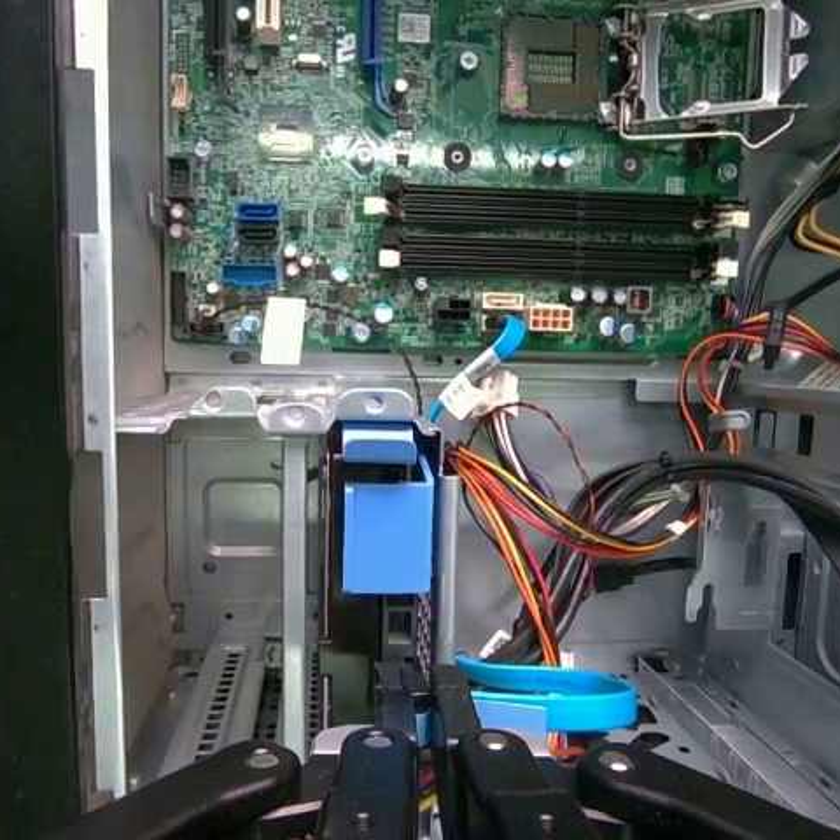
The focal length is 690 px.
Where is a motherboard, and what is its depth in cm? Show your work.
Pixel: (412, 167)
Edges: (167, 172), (737, 178)
Size in pixels = √((737 − 167)² + (178 − 172)²) = 570 px
Real size ≈ 24.3 cm
Depth = focal length × real size ÷ size in pixels = 690 × 24.3 ÷ 570 = 29.4 cm
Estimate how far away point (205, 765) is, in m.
0.102
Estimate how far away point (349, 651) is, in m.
0.168
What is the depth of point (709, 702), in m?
0.303
